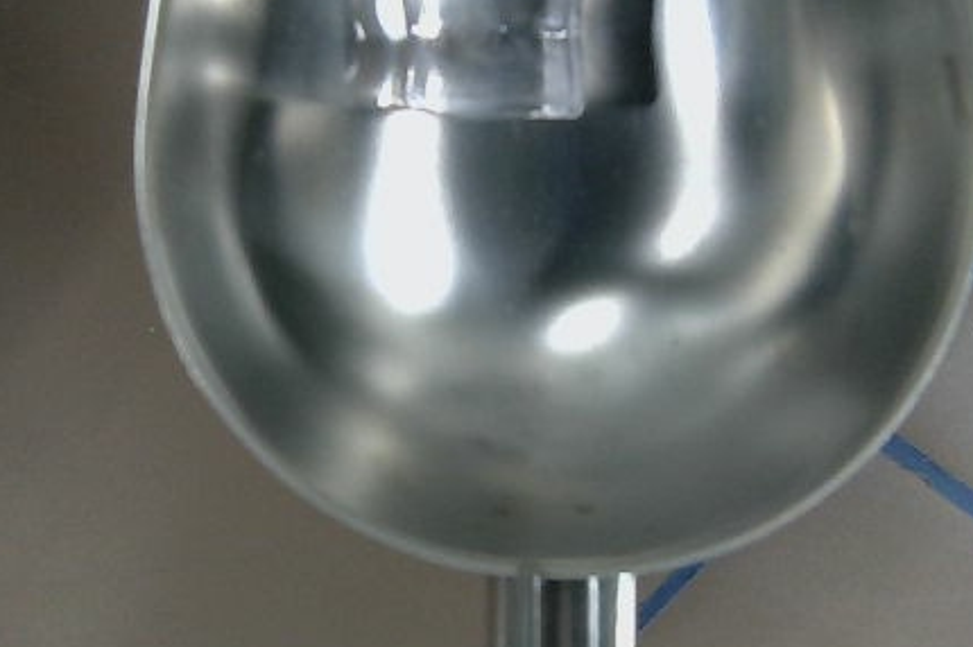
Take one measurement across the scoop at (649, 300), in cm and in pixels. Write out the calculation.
Physical size ≈ 10.8 cm
Endpoints: (159, 300), (962, 300)
Apparent size = 962 − 159 = 803 px
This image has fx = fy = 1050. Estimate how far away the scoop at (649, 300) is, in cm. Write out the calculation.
Distance from the camera = focal length × physical size / apparent size = 1050 × 10.8 / 803 = 14.1 cm
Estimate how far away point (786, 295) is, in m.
0.14
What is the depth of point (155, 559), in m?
0.36
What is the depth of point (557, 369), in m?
0.14
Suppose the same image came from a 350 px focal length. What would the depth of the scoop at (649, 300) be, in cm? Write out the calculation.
Distance from the camera = focal length × physical size / apparent size = 350 × 10.8 / 803 = 4.7 cm
